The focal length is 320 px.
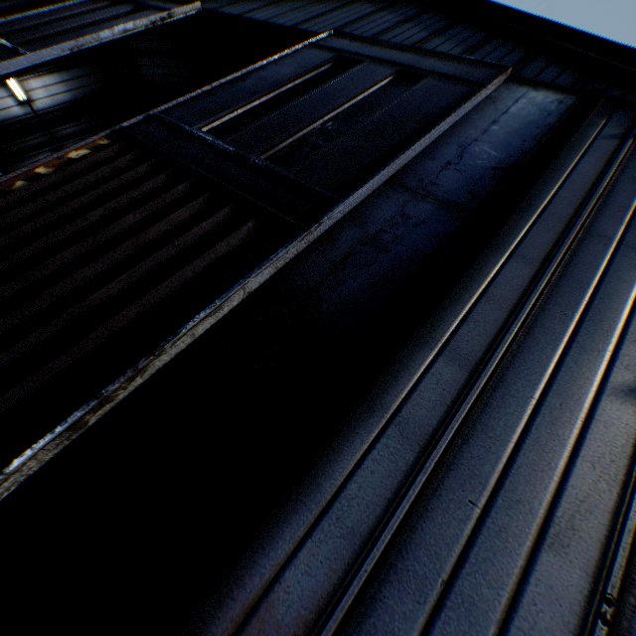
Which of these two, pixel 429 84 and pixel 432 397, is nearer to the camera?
pixel 432 397

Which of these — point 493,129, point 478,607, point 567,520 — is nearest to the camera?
point 478,607

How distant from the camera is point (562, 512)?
236 centimetres

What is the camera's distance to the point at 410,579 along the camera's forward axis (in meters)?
2.18

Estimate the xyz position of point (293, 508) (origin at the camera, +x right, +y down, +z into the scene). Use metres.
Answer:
(-0.19, 1.47, 2.45)

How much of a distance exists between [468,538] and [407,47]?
9.35m

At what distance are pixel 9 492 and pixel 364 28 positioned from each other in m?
12.1

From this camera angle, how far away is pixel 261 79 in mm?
6762

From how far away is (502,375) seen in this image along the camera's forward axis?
117 inches

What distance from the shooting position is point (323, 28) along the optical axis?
912cm

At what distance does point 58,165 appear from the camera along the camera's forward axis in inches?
207

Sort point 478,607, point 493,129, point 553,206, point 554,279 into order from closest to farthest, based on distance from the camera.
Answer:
point 478,607
point 554,279
point 553,206
point 493,129

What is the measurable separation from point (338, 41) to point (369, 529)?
398 inches

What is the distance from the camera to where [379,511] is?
95.0 inches

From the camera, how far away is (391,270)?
12.3 feet

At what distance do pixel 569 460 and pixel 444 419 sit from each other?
974 mm

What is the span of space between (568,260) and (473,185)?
65.8 inches

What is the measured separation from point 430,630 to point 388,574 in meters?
0.37

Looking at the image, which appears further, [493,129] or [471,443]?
[493,129]

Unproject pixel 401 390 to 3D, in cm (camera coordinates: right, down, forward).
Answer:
(78, 67, 294)

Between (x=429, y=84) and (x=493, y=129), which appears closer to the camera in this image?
(x=493, y=129)

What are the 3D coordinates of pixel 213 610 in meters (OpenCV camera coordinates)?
(-0.71, 1.97, 2.14)

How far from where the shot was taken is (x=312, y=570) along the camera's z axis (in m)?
2.23
